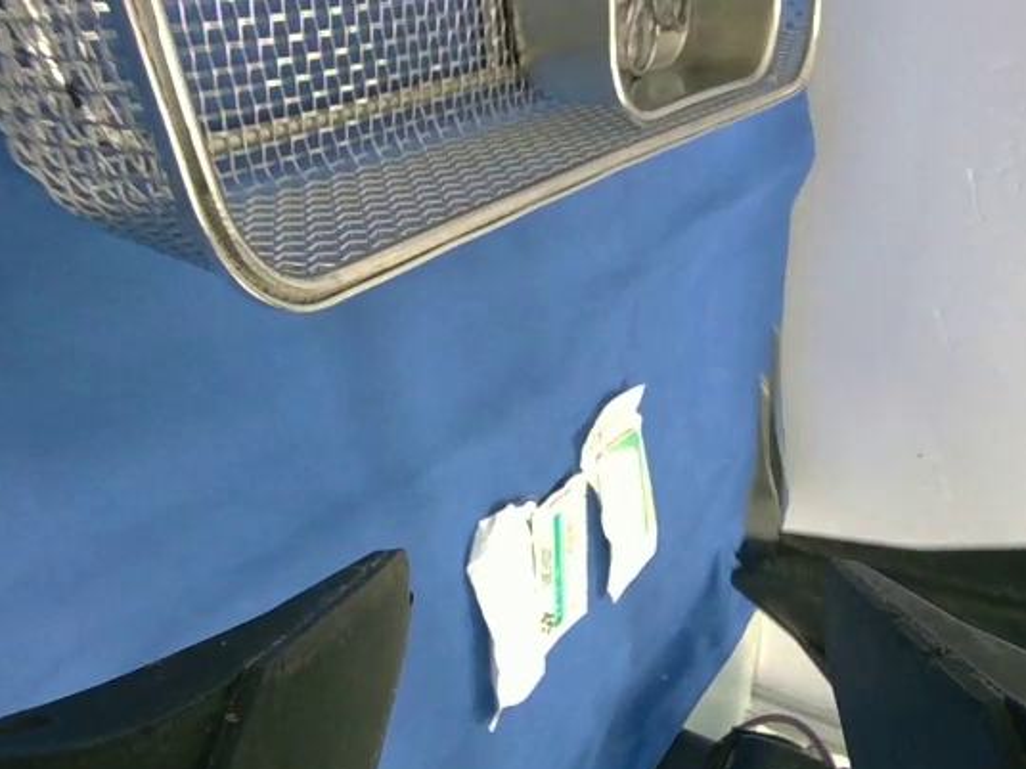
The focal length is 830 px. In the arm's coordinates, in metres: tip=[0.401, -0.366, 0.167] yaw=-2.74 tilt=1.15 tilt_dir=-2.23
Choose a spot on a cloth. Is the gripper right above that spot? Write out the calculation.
Cloth: pixel (121, 448)
Spot straight below the gripper: (132, 438)
Gap right in the image ≈ -0.004 m
Gap up in the image ≈ -0.002 m
Image right, in the arm's axes = (cos(yaw), sin(yaw)) = (cos(-2.74), sin(-2.74)) = (-0.920, -0.391)
Image up, in the arm's axes = (-sin(yaw), cos(yaw)) = (0.391, -0.920)
Move = gap right × image right + gap up × image up = -0.004 × (-0.920, -0.391) + (-0.002) × (0.391, -0.920) = (0.003, 0.003) m
Target = tip + move = (0.401, -0.366) + (0.003, 0.003) = (0.404, -0.363) m
Distance to move = √(0.003² + 0.003²) = 0.004 m
Lined up (within 0.02 m)? 0.004 < 0.02, so yes
